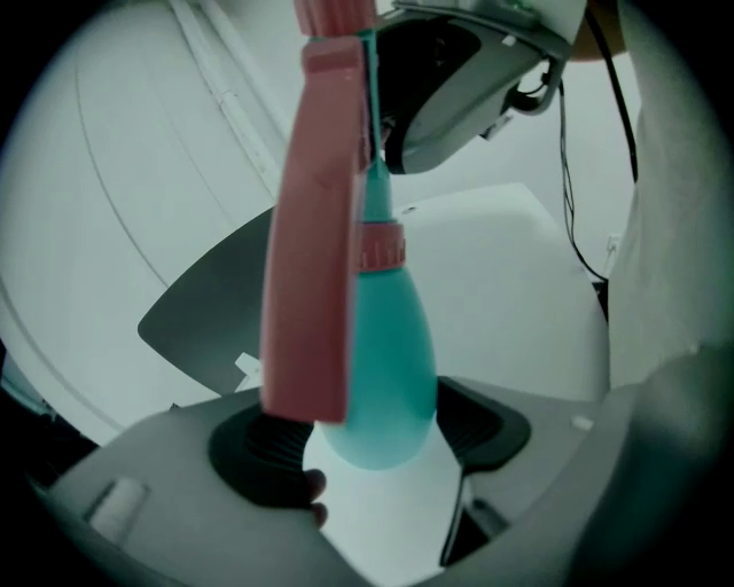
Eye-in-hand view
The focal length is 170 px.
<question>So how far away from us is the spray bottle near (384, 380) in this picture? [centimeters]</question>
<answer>It's 6.2 centimeters away.</answer>
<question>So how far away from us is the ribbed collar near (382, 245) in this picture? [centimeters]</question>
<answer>It's 6.1 centimeters away.</answer>
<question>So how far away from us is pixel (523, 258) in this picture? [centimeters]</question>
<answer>It's 24.5 centimeters away.</answer>
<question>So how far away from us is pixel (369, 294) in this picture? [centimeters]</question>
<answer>It's 6.1 centimeters away.</answer>
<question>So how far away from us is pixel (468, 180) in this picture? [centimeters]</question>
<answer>It's 56.5 centimeters away.</answer>
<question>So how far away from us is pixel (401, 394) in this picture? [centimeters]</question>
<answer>It's 6.4 centimeters away.</answer>
